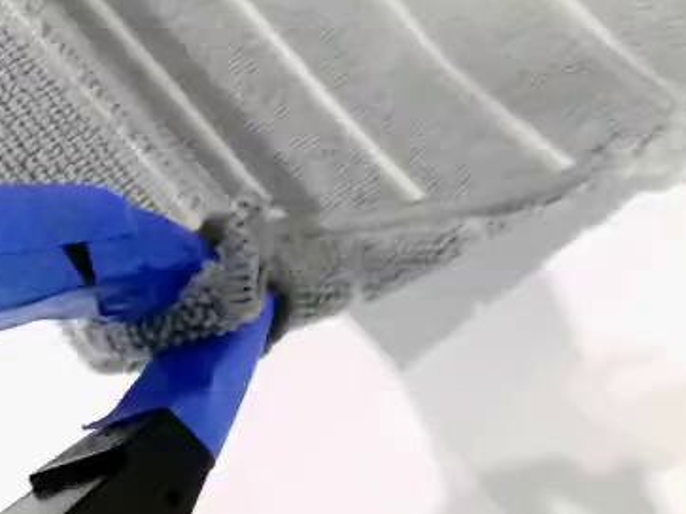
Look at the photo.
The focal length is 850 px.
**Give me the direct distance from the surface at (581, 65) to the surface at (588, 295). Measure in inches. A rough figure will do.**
2 inches.

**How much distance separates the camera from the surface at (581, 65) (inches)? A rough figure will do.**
7 inches.

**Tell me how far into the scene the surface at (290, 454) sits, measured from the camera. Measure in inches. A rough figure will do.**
10 inches.

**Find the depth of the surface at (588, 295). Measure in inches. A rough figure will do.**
8 inches.

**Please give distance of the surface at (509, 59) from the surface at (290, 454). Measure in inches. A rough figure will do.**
5 inches.

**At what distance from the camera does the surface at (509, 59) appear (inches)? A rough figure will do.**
8 inches.

